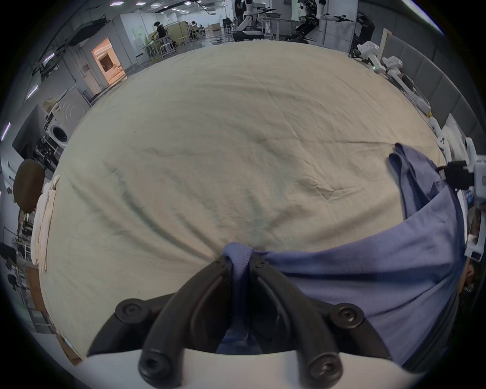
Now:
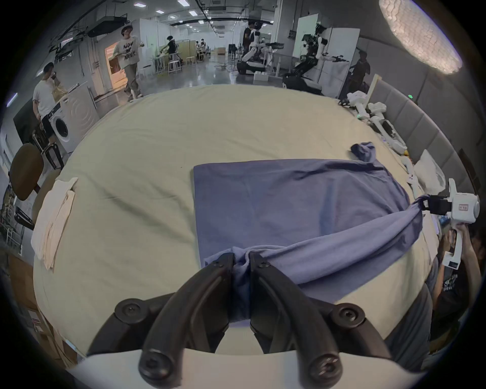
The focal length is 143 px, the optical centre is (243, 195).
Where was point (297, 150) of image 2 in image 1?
[301, 85]
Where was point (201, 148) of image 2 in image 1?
[163, 103]
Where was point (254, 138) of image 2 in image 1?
[236, 77]
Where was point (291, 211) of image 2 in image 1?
[296, 170]
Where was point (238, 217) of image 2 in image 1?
[189, 187]
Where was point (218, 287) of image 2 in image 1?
on the gripper
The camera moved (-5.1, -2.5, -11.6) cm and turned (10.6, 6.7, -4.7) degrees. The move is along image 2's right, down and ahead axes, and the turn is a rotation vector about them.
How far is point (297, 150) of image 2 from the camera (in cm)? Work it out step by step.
In image 1: (301, 85)
Lens distortion: too large to triangulate
Depth: about 33.8 cm
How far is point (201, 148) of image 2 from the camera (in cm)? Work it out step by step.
In image 1: (163, 103)
Lens distortion: too large to triangulate
Depth: about 31.3 cm
